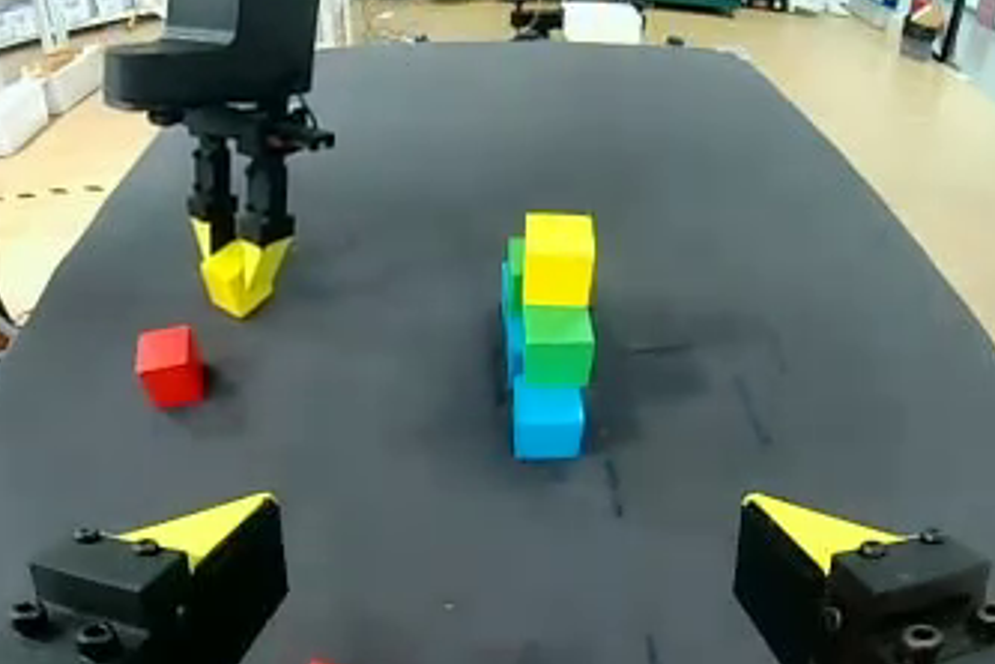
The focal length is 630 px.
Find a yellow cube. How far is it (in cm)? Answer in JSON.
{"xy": [557, 276], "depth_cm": 27.5}
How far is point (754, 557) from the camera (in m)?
0.097
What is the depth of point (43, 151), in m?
2.118
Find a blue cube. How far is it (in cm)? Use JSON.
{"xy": [551, 411], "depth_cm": 27.7}
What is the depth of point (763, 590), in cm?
9.1
